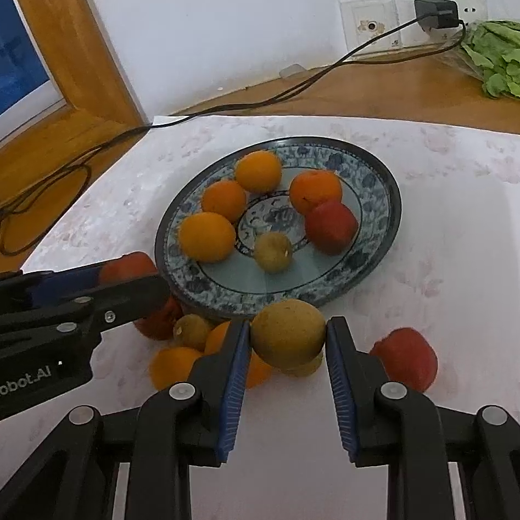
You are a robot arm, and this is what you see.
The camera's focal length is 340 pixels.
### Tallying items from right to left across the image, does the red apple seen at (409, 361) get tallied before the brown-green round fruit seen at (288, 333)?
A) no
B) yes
B

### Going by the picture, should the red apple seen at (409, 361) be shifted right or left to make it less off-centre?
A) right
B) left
B

